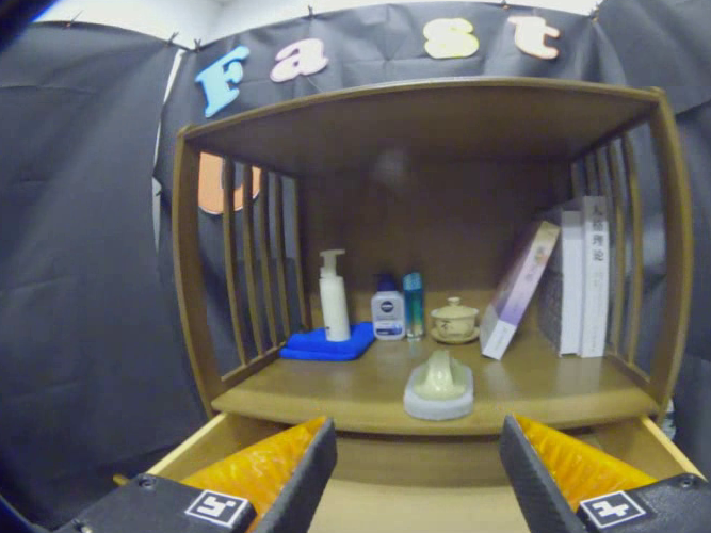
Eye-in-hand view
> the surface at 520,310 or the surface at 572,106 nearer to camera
the surface at 572,106
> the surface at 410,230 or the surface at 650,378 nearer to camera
the surface at 650,378
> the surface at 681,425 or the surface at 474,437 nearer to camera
the surface at 474,437
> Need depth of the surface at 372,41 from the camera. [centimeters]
105.8 cm
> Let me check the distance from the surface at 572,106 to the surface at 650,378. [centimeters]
35.8 cm
